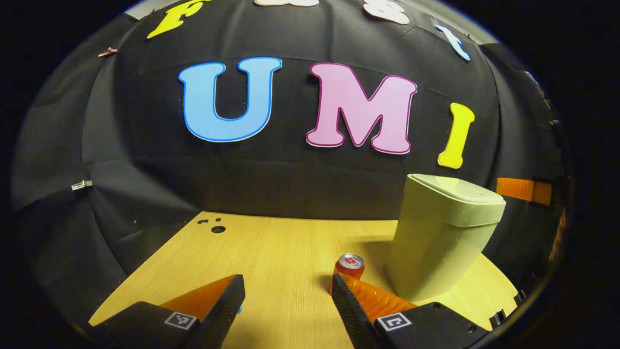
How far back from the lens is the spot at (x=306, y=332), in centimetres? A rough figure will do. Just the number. 22
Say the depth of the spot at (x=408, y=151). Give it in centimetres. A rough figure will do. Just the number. 58
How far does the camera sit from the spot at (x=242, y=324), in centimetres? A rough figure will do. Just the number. 22
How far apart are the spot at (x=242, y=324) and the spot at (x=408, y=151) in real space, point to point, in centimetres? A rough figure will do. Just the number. 71
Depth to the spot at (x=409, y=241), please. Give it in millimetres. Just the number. 335
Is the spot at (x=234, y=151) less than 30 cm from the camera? no
